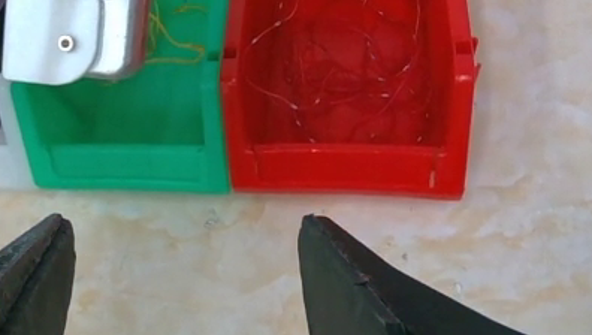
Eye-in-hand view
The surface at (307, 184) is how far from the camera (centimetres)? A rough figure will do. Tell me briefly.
The camera is separated from the surface at (307, 184) by 35cm.

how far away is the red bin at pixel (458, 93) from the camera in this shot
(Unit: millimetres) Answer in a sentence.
The camera sees the red bin at pixel (458, 93) at a depth of 311mm.

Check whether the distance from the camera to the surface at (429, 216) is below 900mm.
yes

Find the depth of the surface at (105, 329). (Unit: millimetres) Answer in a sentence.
The camera sees the surface at (105, 329) at a depth of 364mm.

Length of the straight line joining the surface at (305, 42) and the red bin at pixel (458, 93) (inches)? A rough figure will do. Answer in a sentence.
The red bin at pixel (458, 93) lies at a distance from the surface at (305, 42) of about 5in.

